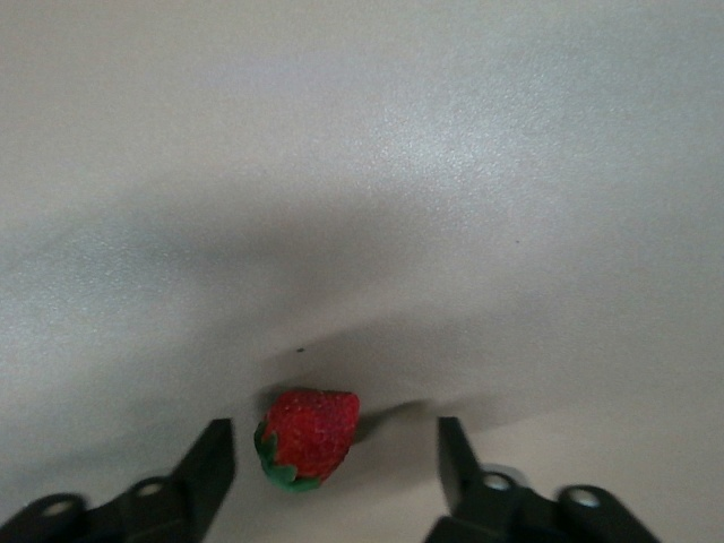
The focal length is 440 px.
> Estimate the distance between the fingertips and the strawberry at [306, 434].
20mm
